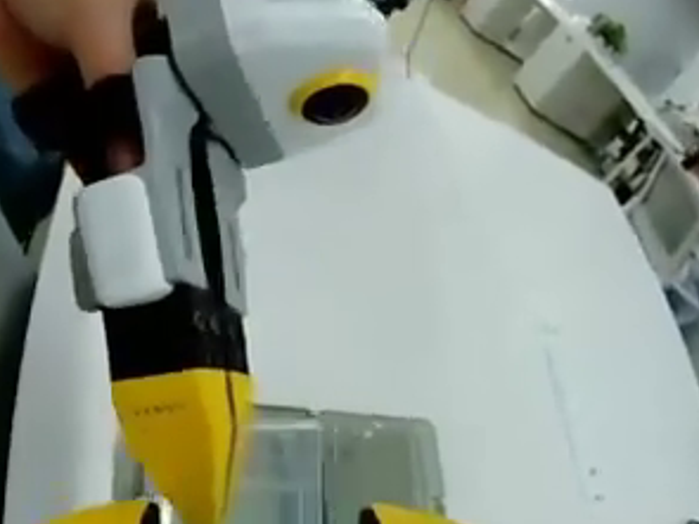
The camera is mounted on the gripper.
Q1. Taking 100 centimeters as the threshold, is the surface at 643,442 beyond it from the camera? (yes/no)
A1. no

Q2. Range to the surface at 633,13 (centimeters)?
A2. Approximately 456.0 centimeters.

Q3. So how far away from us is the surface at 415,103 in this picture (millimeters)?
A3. 812 millimeters or so.

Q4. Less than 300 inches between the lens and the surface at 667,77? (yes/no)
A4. yes

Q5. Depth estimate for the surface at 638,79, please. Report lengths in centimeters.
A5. Estimated at 515.1 centimeters.

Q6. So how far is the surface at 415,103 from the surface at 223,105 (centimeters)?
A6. Around 71.7 centimeters.

